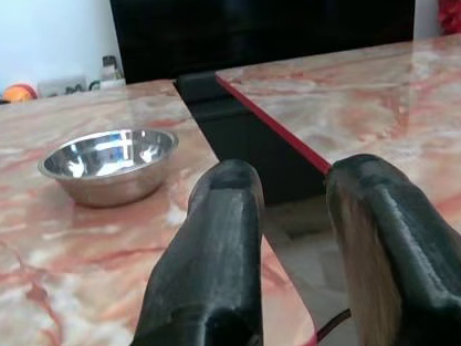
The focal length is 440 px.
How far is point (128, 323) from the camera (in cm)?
26.4
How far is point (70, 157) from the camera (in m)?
0.463
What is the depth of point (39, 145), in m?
0.633
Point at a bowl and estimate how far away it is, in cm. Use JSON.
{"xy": [109, 163], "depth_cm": 47.8}
